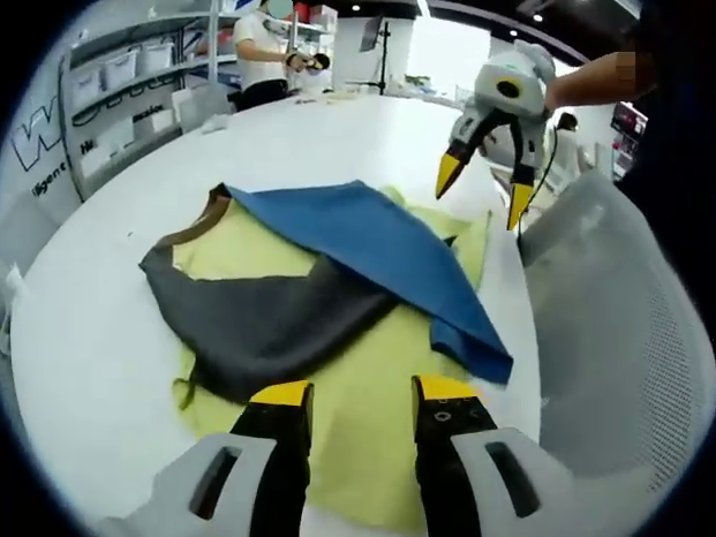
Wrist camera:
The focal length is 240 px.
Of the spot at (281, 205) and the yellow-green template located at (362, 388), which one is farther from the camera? Looks like the spot at (281, 205).
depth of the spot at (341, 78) 380.0 cm.
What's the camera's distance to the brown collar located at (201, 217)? About 30.6 cm from the camera.
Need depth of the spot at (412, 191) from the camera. It's 38.1 cm away.
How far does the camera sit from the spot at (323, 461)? Estimated at 12.4 cm.
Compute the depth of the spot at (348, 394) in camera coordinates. Looks like 16.0 cm.
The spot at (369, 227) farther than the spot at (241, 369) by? I'd say 12.5 cm.
